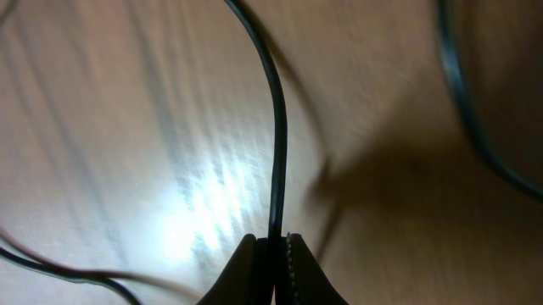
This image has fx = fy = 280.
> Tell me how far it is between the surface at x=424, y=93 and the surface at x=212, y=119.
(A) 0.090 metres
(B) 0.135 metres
(A)
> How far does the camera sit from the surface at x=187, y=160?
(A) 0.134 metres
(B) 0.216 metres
(A)
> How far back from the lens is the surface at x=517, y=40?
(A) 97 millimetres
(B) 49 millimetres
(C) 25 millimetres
(A)
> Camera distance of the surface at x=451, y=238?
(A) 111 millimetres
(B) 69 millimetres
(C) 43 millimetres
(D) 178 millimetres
(A)
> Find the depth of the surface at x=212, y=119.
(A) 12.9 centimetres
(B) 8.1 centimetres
(A)
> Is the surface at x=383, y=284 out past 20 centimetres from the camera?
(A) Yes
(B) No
(B)
